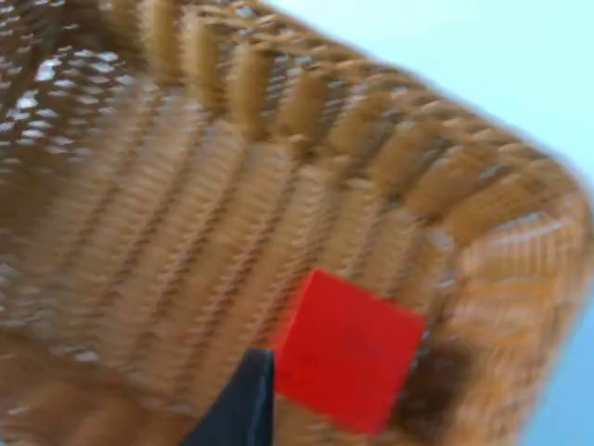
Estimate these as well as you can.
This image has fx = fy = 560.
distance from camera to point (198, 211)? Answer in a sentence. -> That's 331 mm.
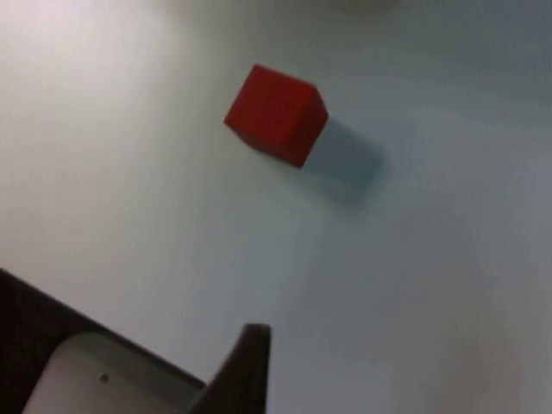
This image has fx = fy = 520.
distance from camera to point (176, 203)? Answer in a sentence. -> That's 411 mm.
